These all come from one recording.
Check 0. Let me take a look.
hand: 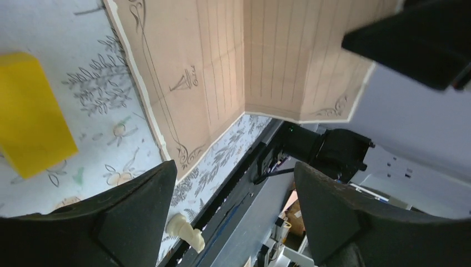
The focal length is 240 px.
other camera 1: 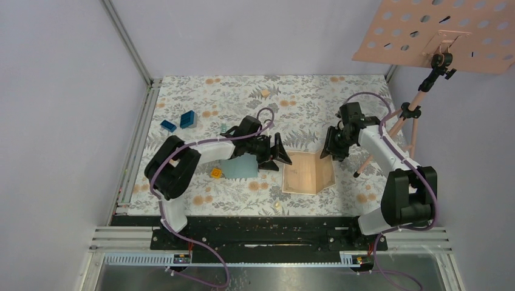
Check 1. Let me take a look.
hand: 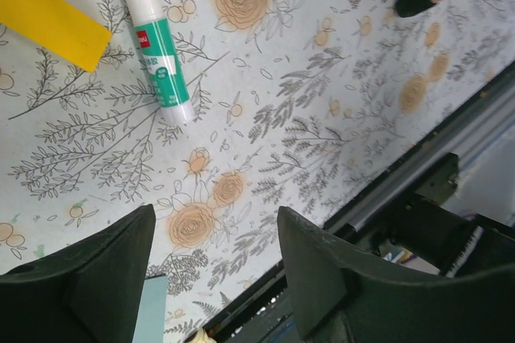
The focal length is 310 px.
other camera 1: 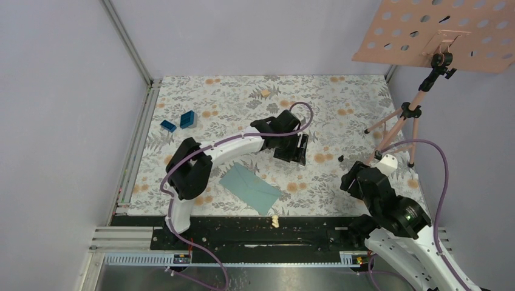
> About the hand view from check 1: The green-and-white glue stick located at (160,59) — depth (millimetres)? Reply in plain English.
It's roughly 173 mm from the lens.
